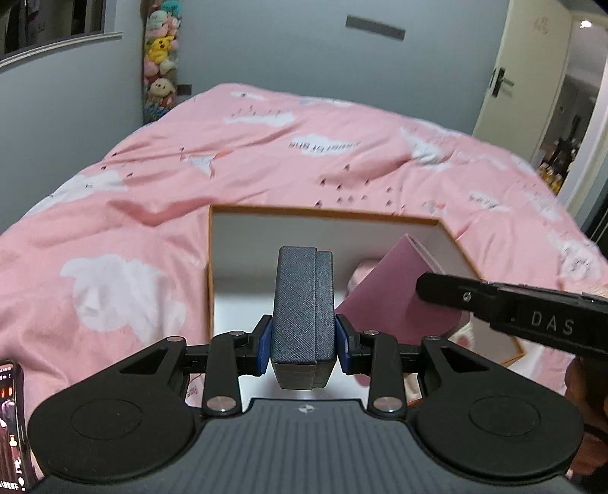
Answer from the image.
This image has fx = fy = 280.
Find the distance between the surface at (282, 35) and the camera. Use a full sentence. -> The picture puts the surface at (282, 35) at a depth of 1.54 m.
Given the surface at (409, 139) and the surface at (119, 117), return the one farther from the camera. Use a full sentence. -> Looking at the surface at (409, 139) and the surface at (119, 117), the one further back is the surface at (119, 117).
Please tell me the depth of the surface at (379, 67) as seen from the camera. Use a full sentence. -> The estimated depth of the surface at (379, 67) from the camera is 1.67 m.
